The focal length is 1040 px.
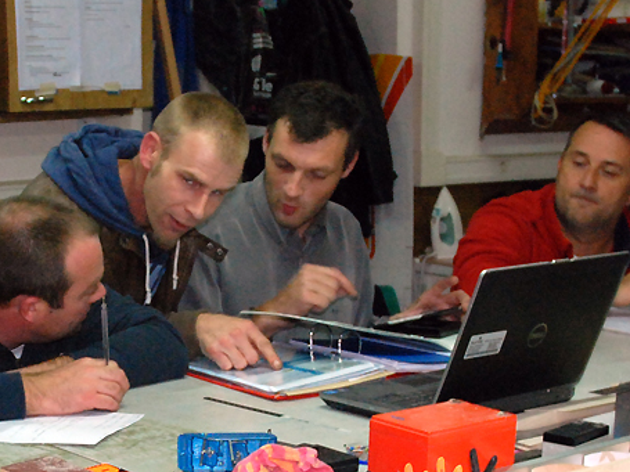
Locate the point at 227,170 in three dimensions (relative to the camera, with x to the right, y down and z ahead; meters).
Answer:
(-0.20, -0.15, 2.34)

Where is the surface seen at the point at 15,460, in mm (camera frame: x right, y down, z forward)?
(-448, 336, 1560)

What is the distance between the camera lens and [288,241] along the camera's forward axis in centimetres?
282

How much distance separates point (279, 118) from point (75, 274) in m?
0.94

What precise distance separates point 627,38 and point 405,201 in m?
1.47

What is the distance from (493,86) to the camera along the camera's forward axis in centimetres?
446

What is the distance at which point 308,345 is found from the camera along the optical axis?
2307 mm

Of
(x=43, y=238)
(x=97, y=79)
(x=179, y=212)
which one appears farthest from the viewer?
(x=97, y=79)

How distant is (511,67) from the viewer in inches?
174

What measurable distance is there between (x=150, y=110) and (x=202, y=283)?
1.77 m

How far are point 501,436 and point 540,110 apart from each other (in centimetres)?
337

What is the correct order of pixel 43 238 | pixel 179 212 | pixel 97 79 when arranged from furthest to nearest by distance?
1. pixel 97 79
2. pixel 179 212
3. pixel 43 238

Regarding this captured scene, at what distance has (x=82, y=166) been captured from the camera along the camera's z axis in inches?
90.1

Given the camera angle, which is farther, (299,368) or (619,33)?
(619,33)

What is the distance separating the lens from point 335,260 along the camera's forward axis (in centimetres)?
291

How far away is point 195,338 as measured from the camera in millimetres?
2214

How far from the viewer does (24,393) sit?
5.78 feet

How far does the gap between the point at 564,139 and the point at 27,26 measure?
2.51m

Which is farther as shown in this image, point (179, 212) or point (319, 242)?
point (319, 242)

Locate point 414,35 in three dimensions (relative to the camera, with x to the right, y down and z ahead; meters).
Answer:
(0.42, -0.84, 4.36)

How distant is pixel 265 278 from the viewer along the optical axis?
2.75 metres

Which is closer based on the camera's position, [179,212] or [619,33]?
[179,212]

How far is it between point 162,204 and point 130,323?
31cm
